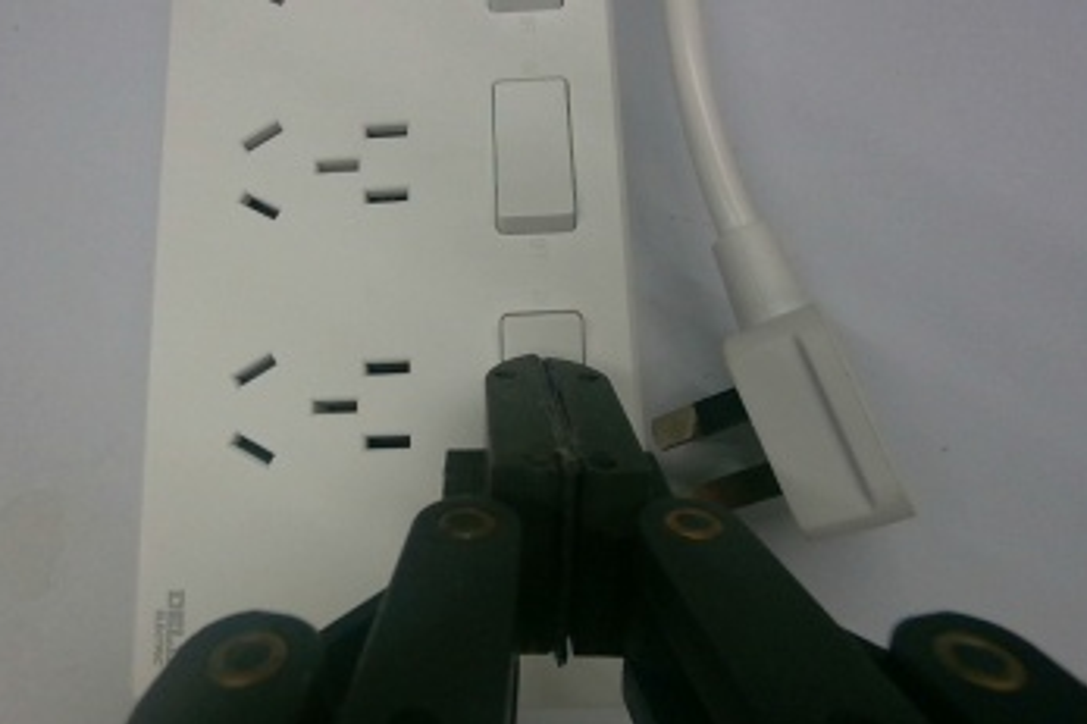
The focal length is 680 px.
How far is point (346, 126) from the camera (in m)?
0.126
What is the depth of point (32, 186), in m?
0.157
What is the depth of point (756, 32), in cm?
14.9
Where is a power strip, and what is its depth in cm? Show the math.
Position in the image: (393, 195)
Opposite edges: (155, 344), (631, 344)
Apparent span = 631 - 155 = 476 px
Actual span ≈ 8.4 cm
Distance from the camera = focal length × actual span / apparent span = 680 × 8.4 / 476 = 12.0 cm
